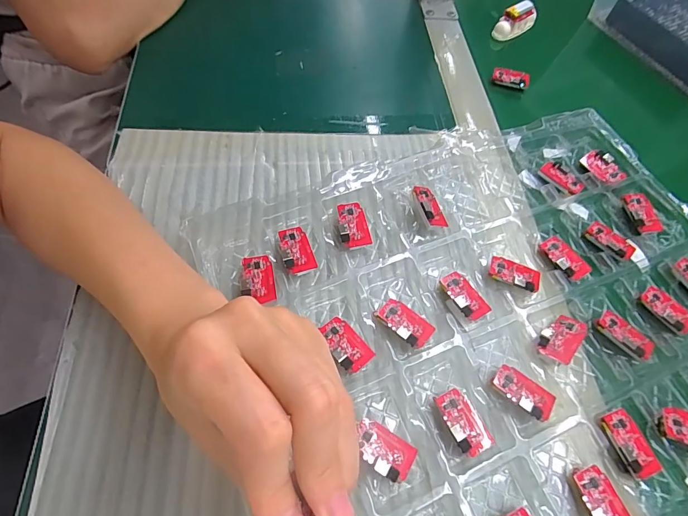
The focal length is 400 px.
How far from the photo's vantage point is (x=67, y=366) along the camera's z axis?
23.8cm

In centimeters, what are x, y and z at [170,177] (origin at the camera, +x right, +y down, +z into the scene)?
(-13.7, -6.4, 31.3)

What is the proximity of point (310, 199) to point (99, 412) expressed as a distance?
0.188 m

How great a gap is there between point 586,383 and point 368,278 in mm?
156

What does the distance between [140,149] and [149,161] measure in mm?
16

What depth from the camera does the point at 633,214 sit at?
0.322 m

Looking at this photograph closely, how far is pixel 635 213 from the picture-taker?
32.1 centimetres

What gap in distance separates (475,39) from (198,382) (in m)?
0.704

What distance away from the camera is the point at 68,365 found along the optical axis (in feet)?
0.781

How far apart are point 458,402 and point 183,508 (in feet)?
0.529

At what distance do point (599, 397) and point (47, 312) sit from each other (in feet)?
3.945

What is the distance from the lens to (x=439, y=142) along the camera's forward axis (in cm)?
32.3

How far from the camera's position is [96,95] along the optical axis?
0.564 m

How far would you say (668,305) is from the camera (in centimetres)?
28.1

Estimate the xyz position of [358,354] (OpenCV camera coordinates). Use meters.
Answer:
(0.009, 0.060, 0.243)

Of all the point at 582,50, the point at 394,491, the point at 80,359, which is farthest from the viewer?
the point at 582,50

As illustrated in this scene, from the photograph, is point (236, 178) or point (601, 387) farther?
point (236, 178)

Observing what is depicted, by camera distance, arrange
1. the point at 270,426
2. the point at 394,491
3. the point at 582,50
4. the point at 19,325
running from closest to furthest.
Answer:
the point at 270,426
the point at 394,491
the point at 582,50
the point at 19,325

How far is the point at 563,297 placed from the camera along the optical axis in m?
0.265

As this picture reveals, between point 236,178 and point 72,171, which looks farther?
point 236,178

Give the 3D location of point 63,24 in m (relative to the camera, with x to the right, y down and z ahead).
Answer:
(-0.235, -0.195, 0.330)

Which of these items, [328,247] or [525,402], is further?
[328,247]

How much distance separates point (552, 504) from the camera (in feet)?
0.722
